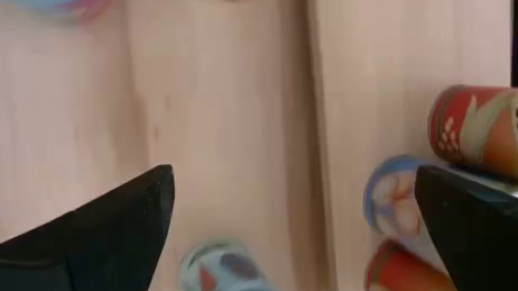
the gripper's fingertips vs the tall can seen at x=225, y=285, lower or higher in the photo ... higher
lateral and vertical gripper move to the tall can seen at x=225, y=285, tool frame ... 3.7 cm left / 12.6 cm down
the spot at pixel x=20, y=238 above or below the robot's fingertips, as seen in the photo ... below
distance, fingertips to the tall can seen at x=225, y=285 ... 15.5 cm
